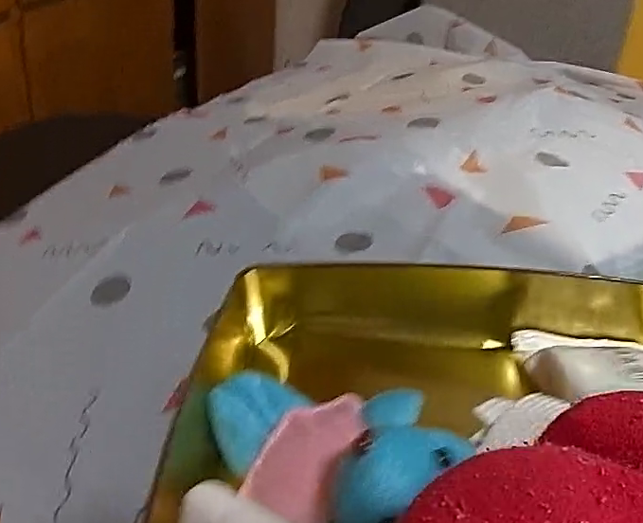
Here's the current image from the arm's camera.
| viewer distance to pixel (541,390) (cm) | 26.9 |
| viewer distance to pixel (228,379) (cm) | 26.9 |
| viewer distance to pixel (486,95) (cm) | 61.6 |
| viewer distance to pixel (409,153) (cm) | 51.2 |
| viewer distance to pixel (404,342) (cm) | 32.8 |
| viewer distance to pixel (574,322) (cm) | 30.8 |
